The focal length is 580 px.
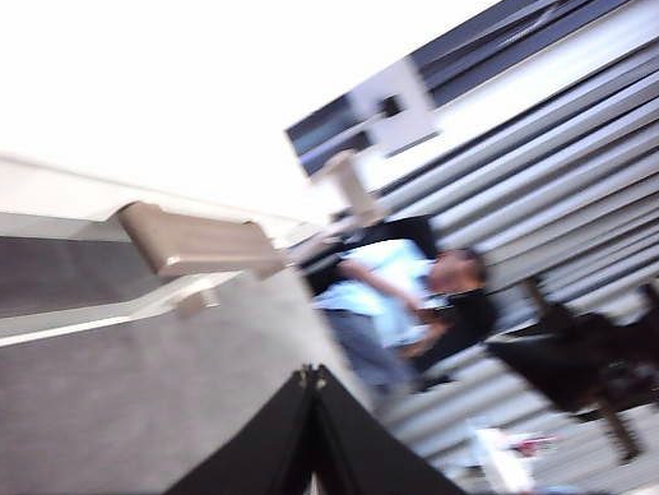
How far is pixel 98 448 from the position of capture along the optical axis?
1.290 feet

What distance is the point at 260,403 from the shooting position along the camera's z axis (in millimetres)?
656

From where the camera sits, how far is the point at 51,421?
1.202ft

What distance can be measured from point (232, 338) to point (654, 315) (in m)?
0.437

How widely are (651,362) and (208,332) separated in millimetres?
419

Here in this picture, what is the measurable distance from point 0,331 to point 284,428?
0.276 metres

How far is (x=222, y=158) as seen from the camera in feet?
0.940

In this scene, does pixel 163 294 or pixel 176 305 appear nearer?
pixel 163 294

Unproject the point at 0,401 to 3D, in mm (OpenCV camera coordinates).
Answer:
(-197, 92, 339)

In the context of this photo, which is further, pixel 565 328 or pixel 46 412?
pixel 565 328

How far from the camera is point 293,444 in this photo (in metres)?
0.092

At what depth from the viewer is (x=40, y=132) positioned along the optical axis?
0.154 metres

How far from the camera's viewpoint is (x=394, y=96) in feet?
5.811

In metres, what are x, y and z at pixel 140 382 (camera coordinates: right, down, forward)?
(-0.155, 0.111, 0.469)

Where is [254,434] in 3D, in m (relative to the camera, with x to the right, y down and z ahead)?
(-0.012, 0.031, 0.095)

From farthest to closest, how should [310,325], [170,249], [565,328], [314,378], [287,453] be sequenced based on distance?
[310,325], [565,328], [170,249], [314,378], [287,453]

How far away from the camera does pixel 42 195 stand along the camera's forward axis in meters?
0.168

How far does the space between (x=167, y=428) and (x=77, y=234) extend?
1.015 feet

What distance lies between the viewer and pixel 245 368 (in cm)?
66.6

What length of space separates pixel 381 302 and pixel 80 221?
192.5cm

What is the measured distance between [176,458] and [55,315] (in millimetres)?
185

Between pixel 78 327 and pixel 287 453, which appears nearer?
pixel 287 453

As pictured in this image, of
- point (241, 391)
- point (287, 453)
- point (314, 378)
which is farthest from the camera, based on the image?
point (241, 391)
